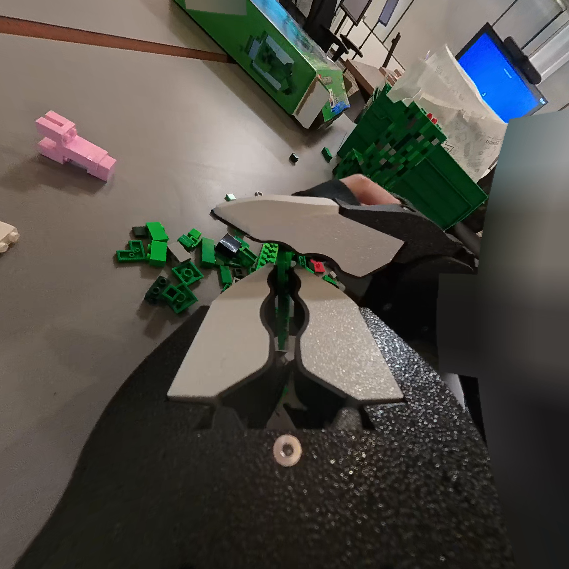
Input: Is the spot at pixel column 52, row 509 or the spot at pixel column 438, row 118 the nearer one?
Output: The spot at pixel column 52, row 509.
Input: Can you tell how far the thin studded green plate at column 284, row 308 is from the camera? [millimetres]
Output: About 133 mm.
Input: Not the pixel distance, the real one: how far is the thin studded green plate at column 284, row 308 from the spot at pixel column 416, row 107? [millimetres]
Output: About 343 mm.
